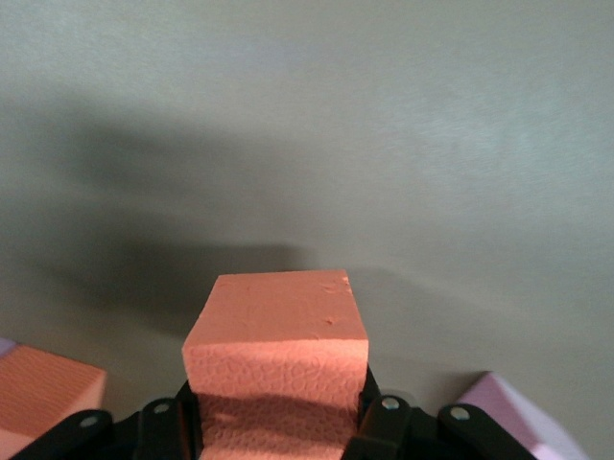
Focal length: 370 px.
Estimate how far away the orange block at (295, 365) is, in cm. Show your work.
True size ≈ 5.9 cm
Edge pixels: (185, 365), (366, 365)
Size in the image = 366 - 185 = 181 px
Depth = focal length × true size / size in the image = 370 × 5.9 / 181 = 12.1 cm
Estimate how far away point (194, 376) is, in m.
0.12
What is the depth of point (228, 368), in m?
0.12
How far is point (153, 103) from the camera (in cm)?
20.7
